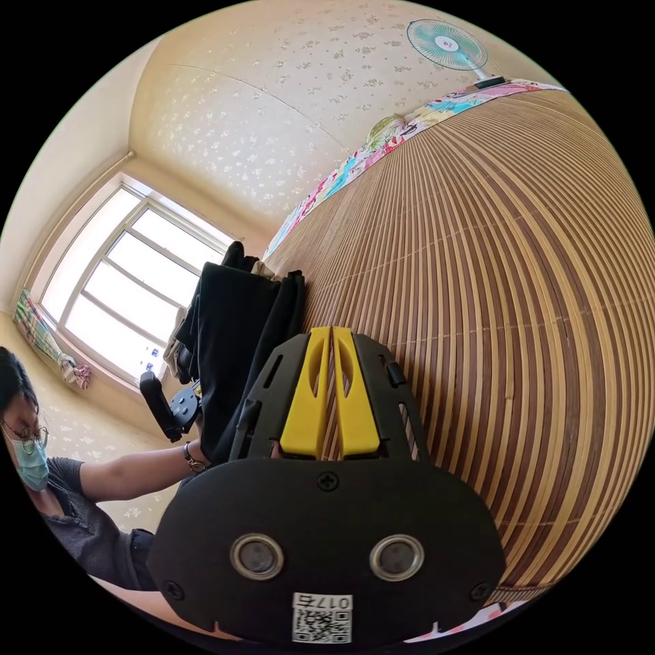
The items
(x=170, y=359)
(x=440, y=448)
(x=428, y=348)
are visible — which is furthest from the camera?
(x=170, y=359)

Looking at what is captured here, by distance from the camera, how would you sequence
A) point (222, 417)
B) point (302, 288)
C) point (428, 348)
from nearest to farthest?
point (428, 348)
point (222, 417)
point (302, 288)

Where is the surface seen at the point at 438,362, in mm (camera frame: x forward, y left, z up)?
(135, -88, -21)

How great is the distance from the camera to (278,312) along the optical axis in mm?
320

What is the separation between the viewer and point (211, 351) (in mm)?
330

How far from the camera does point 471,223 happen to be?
150mm

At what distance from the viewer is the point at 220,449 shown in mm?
234

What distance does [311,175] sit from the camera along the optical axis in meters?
1.279

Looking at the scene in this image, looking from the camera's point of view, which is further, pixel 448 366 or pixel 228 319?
pixel 228 319

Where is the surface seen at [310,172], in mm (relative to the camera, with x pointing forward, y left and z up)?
(1264, 130, 1362)

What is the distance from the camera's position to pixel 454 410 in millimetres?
110

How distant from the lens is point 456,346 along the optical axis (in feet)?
0.420

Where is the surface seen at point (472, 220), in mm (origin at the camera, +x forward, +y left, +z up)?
(152, -162, 127)

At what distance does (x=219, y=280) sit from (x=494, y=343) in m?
0.470

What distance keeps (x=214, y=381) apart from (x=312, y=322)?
0.208 meters

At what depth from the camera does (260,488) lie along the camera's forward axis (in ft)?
0.137

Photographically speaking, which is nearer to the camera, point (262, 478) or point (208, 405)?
point (262, 478)

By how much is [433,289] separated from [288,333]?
0.719 feet

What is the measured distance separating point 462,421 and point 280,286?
0.368 meters

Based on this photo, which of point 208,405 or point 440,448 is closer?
point 440,448

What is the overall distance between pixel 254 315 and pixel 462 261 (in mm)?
355

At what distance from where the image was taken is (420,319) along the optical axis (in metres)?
0.166

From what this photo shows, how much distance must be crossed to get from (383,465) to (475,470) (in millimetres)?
93
